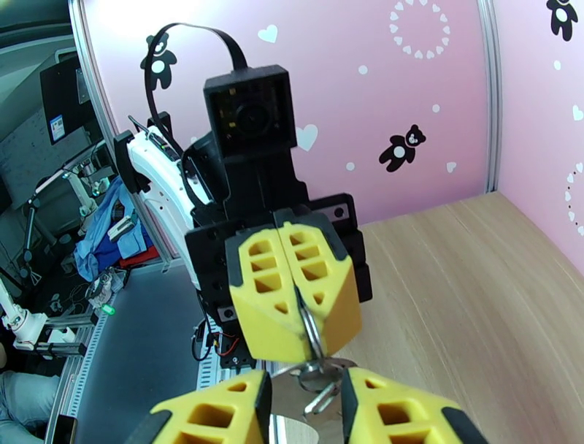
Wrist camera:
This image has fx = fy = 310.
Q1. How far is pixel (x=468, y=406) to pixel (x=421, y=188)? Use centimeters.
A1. Around 61.4 cm.

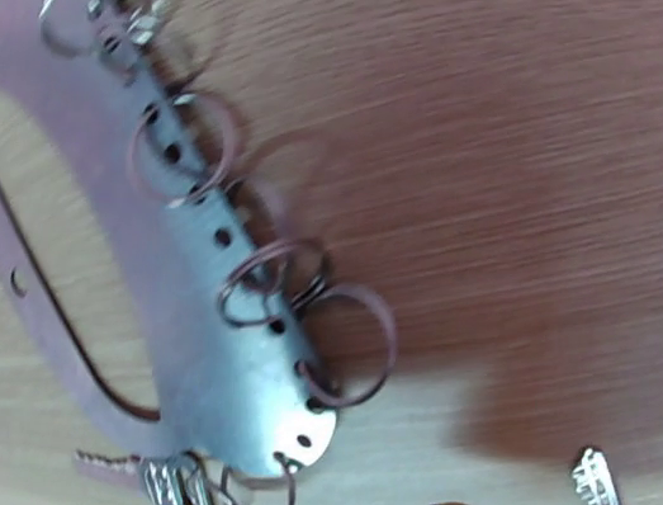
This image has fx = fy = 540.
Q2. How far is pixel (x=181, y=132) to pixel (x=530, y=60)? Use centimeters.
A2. Around 6.8 cm.

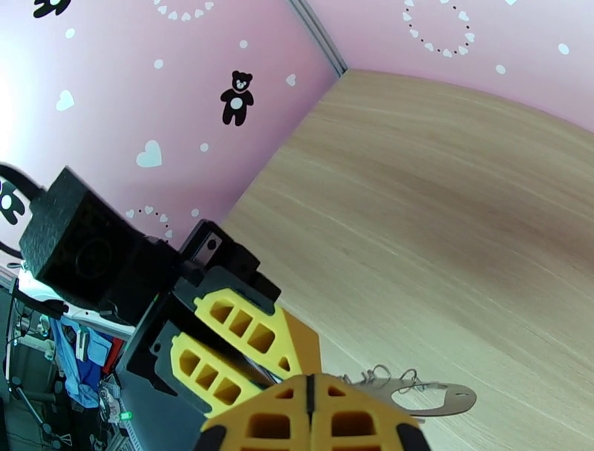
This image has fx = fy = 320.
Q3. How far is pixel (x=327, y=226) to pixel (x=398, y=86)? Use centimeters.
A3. Around 40.9 cm.

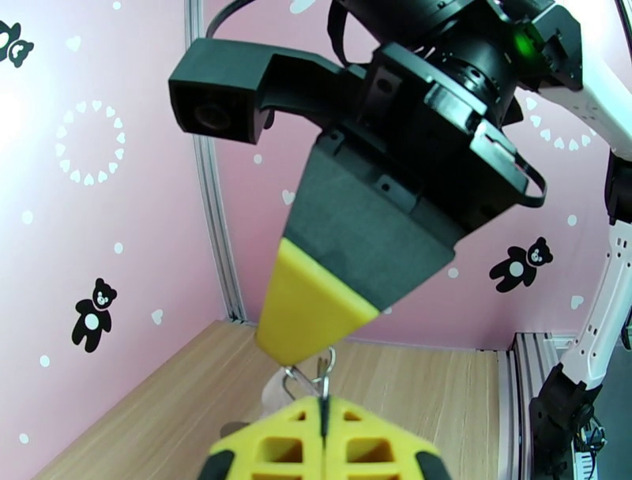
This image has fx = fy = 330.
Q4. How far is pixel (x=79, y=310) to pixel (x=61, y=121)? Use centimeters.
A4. Around 36.2 cm.

